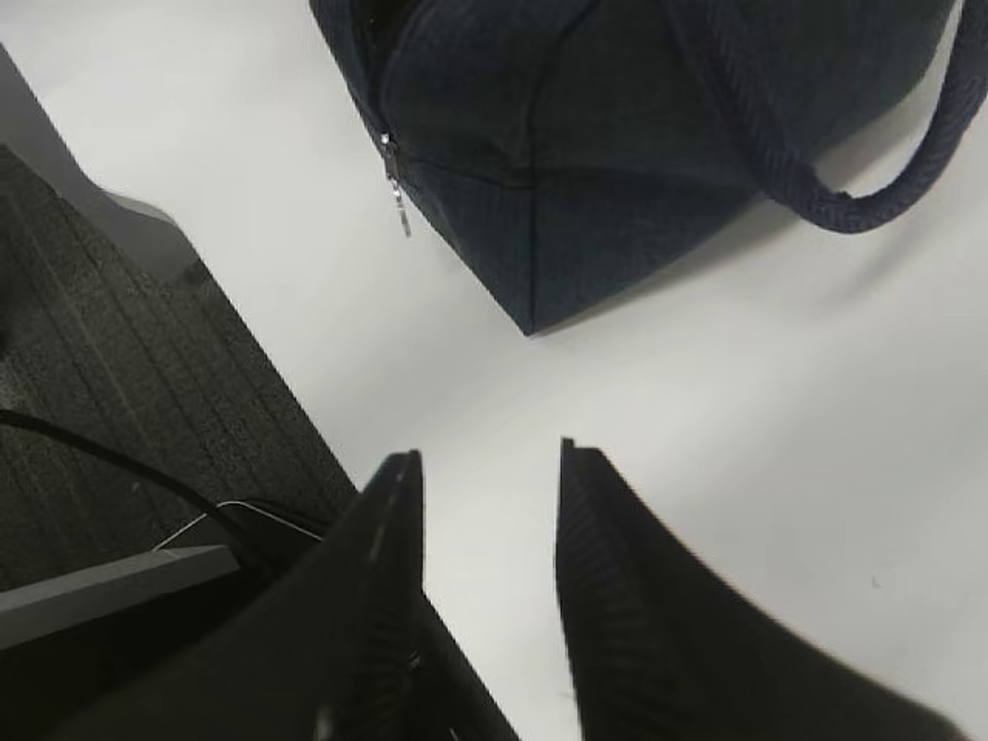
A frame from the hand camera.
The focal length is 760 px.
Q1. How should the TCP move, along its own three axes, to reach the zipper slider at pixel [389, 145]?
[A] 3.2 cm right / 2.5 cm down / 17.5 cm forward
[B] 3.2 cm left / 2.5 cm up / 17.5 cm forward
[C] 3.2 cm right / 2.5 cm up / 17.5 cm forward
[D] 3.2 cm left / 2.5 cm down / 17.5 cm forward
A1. [B] 3.2 cm left / 2.5 cm up / 17.5 cm forward

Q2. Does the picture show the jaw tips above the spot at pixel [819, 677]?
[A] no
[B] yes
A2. [B] yes

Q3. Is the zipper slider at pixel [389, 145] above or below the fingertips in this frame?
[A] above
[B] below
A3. [A] above

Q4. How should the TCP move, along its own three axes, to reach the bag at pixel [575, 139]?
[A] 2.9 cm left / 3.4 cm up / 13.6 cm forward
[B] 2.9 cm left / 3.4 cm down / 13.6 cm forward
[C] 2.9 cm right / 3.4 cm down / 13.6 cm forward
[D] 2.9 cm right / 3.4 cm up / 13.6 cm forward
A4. [D] 2.9 cm right / 3.4 cm up / 13.6 cm forward

